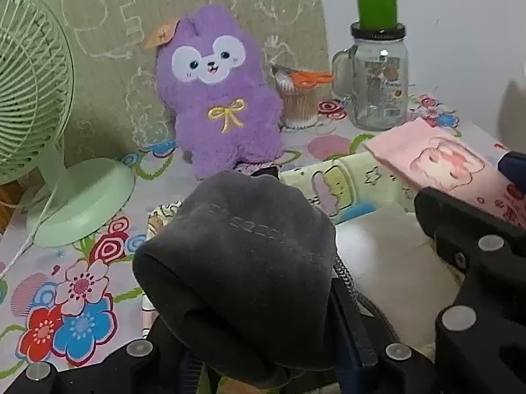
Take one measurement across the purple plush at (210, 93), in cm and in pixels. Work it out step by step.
Physical size ~ 12.2 cm
Opposite edges: (171, 109), (263, 73)
Size in pixels = sqrt((263 - 171)**2 + (109 - 73)**2) = 99 px
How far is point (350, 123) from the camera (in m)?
0.479
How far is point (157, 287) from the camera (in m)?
0.081
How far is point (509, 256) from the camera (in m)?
0.067
